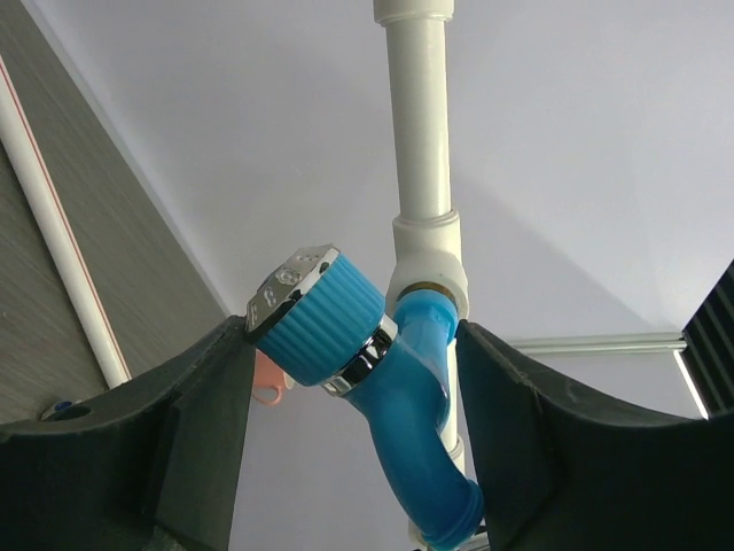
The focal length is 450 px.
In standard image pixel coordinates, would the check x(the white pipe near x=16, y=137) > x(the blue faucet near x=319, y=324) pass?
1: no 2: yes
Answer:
1
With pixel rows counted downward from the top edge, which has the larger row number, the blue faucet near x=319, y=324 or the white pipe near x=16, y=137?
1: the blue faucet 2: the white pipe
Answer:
1
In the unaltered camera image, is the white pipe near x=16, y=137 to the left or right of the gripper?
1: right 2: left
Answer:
2
